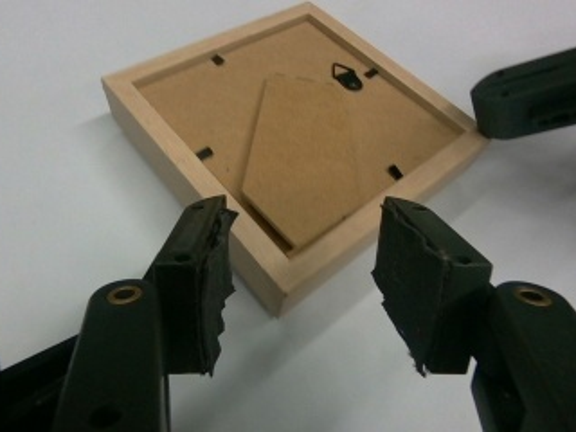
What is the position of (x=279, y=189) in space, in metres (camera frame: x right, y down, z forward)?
(-0.003, -0.009, 0.141)

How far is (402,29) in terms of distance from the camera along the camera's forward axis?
10.37 inches

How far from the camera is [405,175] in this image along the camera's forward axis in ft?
0.503

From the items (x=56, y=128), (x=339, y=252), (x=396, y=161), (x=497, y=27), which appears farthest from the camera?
(x=497, y=27)

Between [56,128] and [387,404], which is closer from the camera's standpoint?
[387,404]

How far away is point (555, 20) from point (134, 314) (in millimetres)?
357

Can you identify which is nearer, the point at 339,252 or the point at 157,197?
the point at 339,252

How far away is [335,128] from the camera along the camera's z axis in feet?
0.532

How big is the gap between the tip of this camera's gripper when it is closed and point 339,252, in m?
0.023

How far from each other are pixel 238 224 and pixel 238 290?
0.032 meters

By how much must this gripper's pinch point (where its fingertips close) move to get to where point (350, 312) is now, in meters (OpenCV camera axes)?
(0.020, 0.030, 0.038)

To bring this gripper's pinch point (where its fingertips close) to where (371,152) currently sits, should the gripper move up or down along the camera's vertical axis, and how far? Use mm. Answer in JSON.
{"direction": "up", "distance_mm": 34}

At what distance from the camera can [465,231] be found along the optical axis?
180 millimetres

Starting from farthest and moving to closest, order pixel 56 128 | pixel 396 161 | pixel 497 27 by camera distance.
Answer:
pixel 497 27, pixel 56 128, pixel 396 161

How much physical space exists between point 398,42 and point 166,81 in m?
0.160

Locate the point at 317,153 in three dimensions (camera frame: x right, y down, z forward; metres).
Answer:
(0.011, -0.024, 0.153)

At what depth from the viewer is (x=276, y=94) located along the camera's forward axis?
168 mm

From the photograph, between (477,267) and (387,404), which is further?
(387,404)

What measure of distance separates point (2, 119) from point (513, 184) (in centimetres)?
25.2

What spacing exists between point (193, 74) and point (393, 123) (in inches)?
3.58

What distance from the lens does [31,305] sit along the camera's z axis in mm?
137

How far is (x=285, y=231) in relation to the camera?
0.132 metres

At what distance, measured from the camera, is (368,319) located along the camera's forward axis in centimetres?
15.1

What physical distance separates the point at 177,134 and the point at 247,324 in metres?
0.079

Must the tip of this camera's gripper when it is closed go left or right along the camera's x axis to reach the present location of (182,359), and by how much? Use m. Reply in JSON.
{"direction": "left", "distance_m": 0.025}

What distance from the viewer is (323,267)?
129 mm

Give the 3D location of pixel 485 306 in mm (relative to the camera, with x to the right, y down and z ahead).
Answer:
(33, 15, 68)
